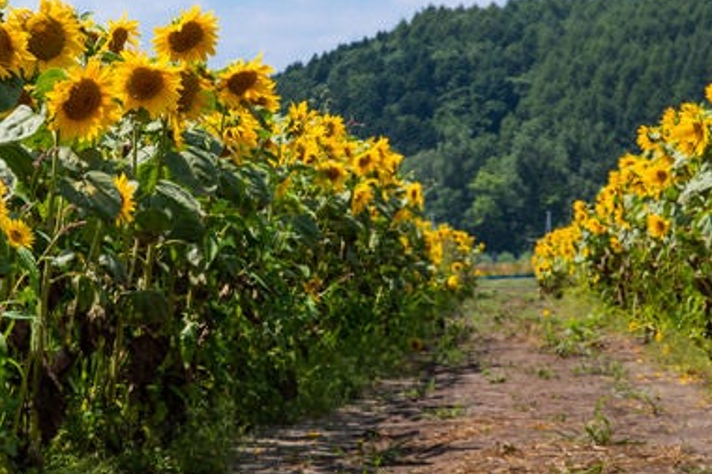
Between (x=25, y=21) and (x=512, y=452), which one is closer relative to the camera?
(x=25, y=21)

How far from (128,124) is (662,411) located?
3394 millimetres

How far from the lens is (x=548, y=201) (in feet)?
264

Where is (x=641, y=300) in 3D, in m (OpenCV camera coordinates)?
(2.82, 0.63, 14.55)

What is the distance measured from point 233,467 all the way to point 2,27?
264 cm

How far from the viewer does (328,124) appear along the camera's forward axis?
10396 millimetres

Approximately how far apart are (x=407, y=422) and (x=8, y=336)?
331 centimetres

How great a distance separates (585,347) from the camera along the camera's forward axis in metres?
12.0

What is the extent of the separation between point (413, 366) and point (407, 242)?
2.43 m

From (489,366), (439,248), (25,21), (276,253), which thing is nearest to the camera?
(25,21)

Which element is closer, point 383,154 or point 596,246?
point 383,154

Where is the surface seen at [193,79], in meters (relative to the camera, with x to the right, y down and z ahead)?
(-0.61, -0.59, 5.37)

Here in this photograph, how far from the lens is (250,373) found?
7537mm

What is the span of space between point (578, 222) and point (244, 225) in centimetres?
1244

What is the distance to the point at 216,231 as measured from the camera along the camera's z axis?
6.53m

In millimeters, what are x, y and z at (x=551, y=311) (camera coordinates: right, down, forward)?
(2298, 877, 17237)

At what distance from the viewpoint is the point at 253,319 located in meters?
6.80

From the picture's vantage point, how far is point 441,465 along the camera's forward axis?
6240mm

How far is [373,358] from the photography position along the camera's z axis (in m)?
10.1

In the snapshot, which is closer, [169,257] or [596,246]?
[169,257]

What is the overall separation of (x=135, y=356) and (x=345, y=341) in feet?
14.4

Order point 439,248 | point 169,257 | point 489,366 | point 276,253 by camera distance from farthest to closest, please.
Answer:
point 439,248
point 489,366
point 276,253
point 169,257

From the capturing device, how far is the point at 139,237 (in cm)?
602
